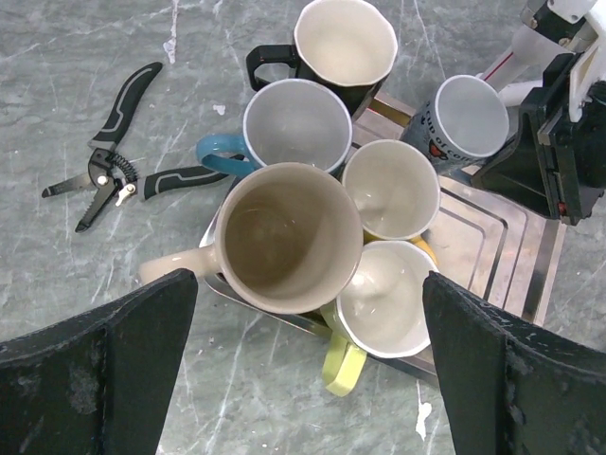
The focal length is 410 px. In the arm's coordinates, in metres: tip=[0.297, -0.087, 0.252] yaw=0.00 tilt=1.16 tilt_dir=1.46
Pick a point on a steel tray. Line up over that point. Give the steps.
Steel tray: pixel (497, 244)
Spot straight below the gripper: (273, 301)
Error right in the picture ≈ 0.255 m
Error up in the picture ≈ 0.079 m
Picture right, in the arm's axes = (cos(yaw), sin(yaw)) = (cos(0.00), sin(0.00)) = (1.000, 0.000)
Picture up, in the arm's axes = (-sin(yaw), cos(yaw)) = (0.000, 1.000)
Move = error right · picture right + error up · picture up = 0.255 · (1.000, 0.000) + 0.079 · (0.000, 1.000) = (0.255, 0.079) m
New position = tip + move = (0.297, -0.087) + (0.255, 0.079) = (0.552, -0.008) m
Distance to move = √(0.255² + 0.079²) = 0.267 m
Lined up to begin with (within 0.02 m)? 0.267 ≥ 0.02, so no
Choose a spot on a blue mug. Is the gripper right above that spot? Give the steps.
Blue mug: pixel (296, 120)
Spot straight below the gripper: (273, 301)
Error right in the picture ≈ 0.018 m
Error up in the picture ≈ 0.151 m
Picture right, in the arm's axes = (cos(yaw), sin(yaw)) = (cos(0.00), sin(0.00)) = (1.000, 0.000)
Picture up, in the arm's axes = (-sin(yaw), cos(yaw)) = (0.000, 1.000)
Move = error right · picture right + error up · picture up = 0.018 · (1.000, 0.000) + 0.151 · (0.000, 1.000) = (0.018, 0.151) m
New position = tip + move = (0.297, -0.087) + (0.018, 0.151) = (0.315, 0.064) m
Distance to move = √(0.018² + 0.151²) = 0.152 m
Lined up (within 0.02 m)? 0.152 ≥ 0.02, so no
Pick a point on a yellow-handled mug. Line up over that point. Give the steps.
Yellow-handled mug: pixel (374, 318)
Spot straight below the gripper: (273, 301)
Error right in the picture ≈ 0.075 m
Error up in the picture ≈ -0.007 m
Picture right, in the arm's axes = (cos(yaw), sin(yaw)) = (cos(0.00), sin(0.00)) = (1.000, 0.000)
Picture up, in the arm's axes = (-sin(yaw), cos(yaw)) = (0.000, 1.000)
Move = error right · picture right + error up · picture up = 0.075 · (1.000, 0.000) + (-0.007) · (0.000, 1.000) = (0.075, -0.007) m
New position = tip + move = (0.297, -0.087) + (0.075, -0.007) = (0.372, -0.094) m
Distance to move = √(0.075² + (-0.007)²) = 0.075 m
Lined up to begin with (within 0.02 m)? 0.075 ≥ 0.02, so no
